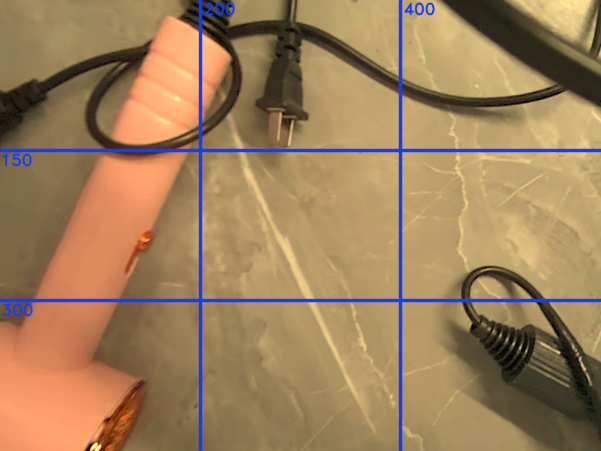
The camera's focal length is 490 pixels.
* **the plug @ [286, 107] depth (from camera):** 26.3 cm
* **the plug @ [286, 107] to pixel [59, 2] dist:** 12.5 cm
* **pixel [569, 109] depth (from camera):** 25.3 cm
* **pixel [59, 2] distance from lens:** 27.8 cm
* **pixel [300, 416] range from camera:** 29.4 cm
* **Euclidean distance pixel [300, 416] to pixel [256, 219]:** 11.2 cm
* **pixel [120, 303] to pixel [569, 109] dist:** 27.1 cm
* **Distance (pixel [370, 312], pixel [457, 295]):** 5.2 cm
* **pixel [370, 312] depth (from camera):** 28.1 cm
